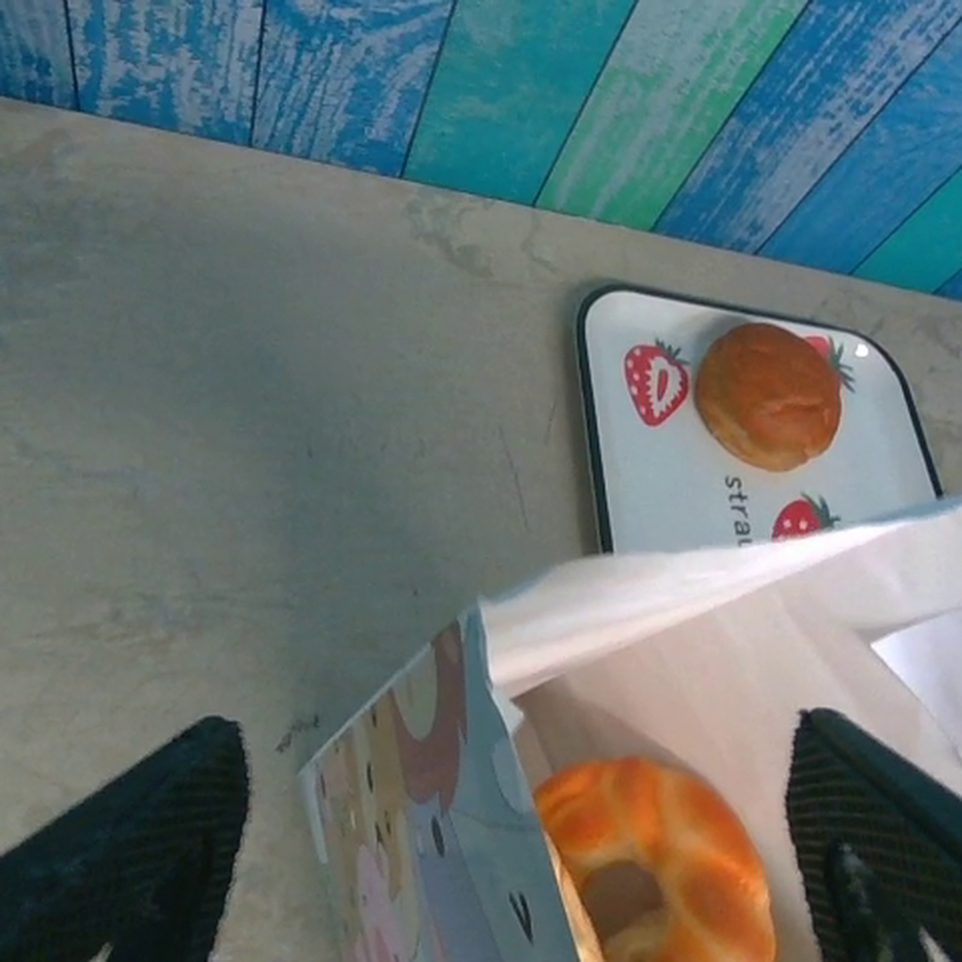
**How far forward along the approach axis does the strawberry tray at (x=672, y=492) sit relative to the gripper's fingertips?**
0.340 m.

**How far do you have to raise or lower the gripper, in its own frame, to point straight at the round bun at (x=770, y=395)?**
0.092 m down.

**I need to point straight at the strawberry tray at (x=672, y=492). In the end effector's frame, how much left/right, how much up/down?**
0.092 m right, 0.142 m down.

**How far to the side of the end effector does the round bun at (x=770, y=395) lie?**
0.150 m right.

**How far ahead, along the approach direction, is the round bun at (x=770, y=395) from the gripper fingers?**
0.367 m.

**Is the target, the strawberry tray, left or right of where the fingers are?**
Right.

